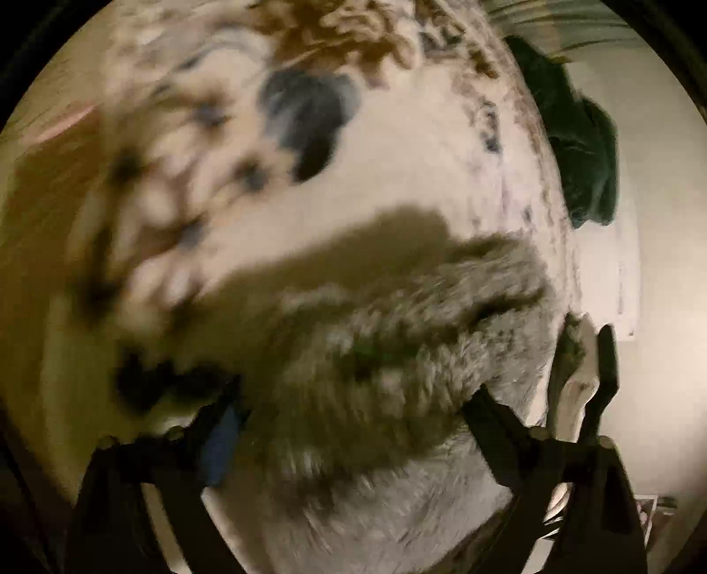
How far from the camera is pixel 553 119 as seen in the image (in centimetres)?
62.9

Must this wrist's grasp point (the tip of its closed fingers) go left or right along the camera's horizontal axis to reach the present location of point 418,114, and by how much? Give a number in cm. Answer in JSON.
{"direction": "right", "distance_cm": 4.1}

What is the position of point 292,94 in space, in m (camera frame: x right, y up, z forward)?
(-0.026, 0.085, 0.087)

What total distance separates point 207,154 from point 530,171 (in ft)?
1.362

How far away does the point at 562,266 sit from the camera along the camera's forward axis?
48.5 centimetres

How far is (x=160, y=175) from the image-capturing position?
0.206ft

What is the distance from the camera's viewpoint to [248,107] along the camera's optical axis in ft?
0.254

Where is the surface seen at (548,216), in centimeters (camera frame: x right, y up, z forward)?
(33.3, 14.3, 36.3)

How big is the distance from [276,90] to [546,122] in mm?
1082

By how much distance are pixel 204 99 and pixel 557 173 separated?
3.531ft

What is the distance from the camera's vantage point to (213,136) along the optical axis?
72 millimetres

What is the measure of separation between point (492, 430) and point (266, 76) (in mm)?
160

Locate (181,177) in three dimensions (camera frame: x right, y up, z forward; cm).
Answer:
(-5.6, 3.9, 6.8)

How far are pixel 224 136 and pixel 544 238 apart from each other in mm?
410

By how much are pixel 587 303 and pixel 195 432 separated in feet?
6.253

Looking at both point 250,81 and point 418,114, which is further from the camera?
point 418,114

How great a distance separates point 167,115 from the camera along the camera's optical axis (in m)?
0.060

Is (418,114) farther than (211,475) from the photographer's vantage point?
Yes

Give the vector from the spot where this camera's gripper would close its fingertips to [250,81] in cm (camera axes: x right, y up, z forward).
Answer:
(-4.1, 12.1, -5.6)

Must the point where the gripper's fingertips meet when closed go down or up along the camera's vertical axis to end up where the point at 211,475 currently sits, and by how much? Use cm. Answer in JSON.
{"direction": "down", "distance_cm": 1.7}

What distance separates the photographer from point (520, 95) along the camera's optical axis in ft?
1.349

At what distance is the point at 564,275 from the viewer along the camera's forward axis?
0.515m

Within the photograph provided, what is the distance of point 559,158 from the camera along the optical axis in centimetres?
68.9

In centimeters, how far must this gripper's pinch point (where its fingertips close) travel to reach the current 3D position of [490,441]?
7.4
